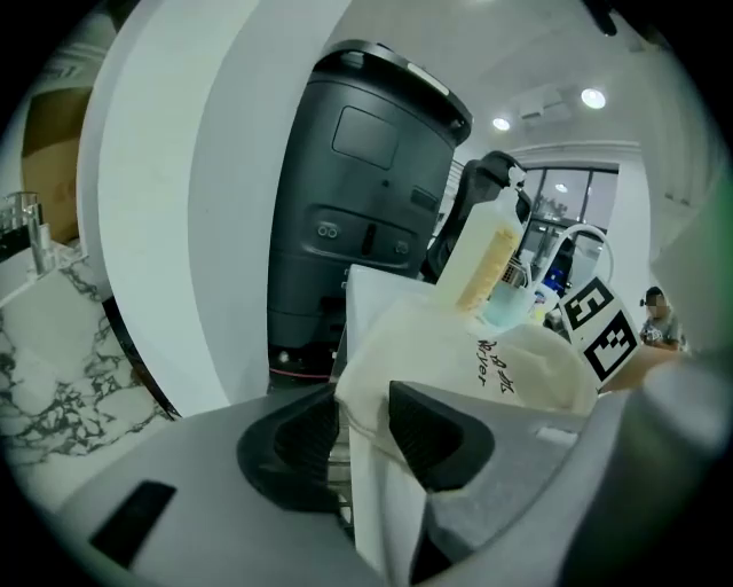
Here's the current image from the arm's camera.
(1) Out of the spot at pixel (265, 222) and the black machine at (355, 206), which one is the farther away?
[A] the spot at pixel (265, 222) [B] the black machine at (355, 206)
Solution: B
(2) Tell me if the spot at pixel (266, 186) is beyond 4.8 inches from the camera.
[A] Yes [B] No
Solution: A
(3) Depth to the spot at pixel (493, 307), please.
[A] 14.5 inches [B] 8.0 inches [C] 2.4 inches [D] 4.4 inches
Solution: A
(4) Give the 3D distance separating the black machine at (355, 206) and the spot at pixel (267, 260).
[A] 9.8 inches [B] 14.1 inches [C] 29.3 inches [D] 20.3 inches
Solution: A
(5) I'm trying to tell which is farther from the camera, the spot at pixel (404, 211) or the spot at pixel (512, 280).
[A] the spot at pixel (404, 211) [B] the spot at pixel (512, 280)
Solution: A
